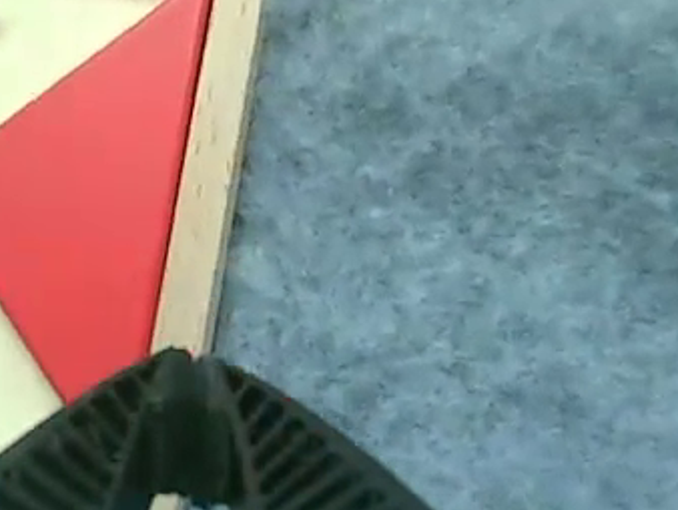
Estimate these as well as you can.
Tell me how far into the scene the point at (646,179) sits, measured from the camera. Use centimeters. Roughly is fine.
17cm.
Tell me the distance between the point at (29,251) and the point at (646,179). Use centimeters. Roughly is fine.
11cm.
From the camera, how far is the point at (382,316) in centimeters? Roughly is fine.
17cm.
What's the range from the camera to the point at (582,177) in centimeters? Roughly is fine.
17cm.
The point at (29,251) is how far from the camera in centimeters? Roughly is fine.
16cm.
Where along the depth axis is the point at (335,217), counting from the camera in centimeters? Roughly is fine.
17cm.
